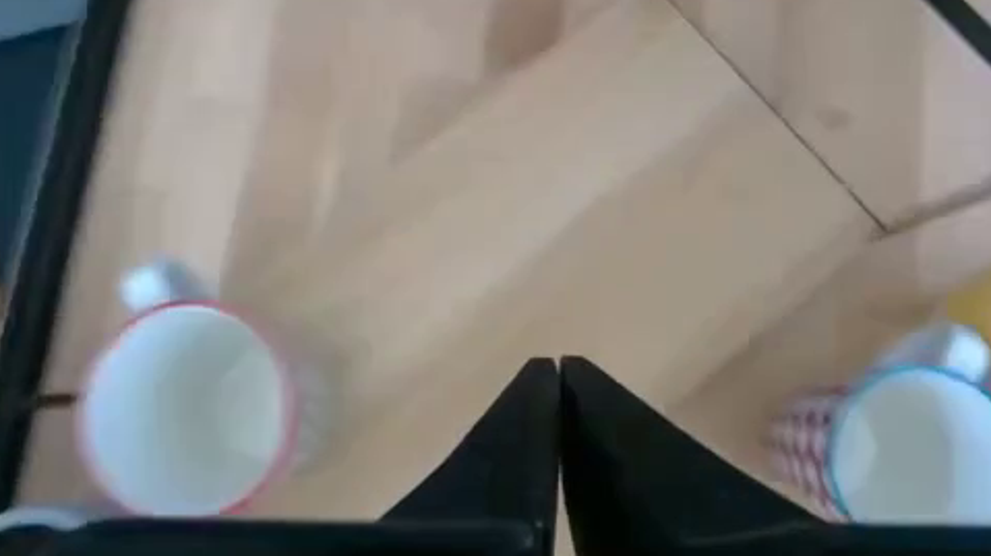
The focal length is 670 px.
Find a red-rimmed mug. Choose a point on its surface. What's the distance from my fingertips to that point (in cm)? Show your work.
Where the fingertips would meet: pixel (552, 382), depth ≈ 11.0 cm
Red-rimmed mug: pixel (197, 406), depth ≈ 26.1 cm
Forward = object depth − fingertip depth = 26.1 − 11.0 = 15.1 cm
Right of the fingertips ≈ -12.4 cm
Down from the fingertips ≈ 3.6 cm
Distance = √(forward² + right² + down²) = √(15.1² + (-12.4)² + 3.6²) = 19.9 cm
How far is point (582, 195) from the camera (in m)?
0.374
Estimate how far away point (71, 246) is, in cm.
42.3
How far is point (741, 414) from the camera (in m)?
0.394
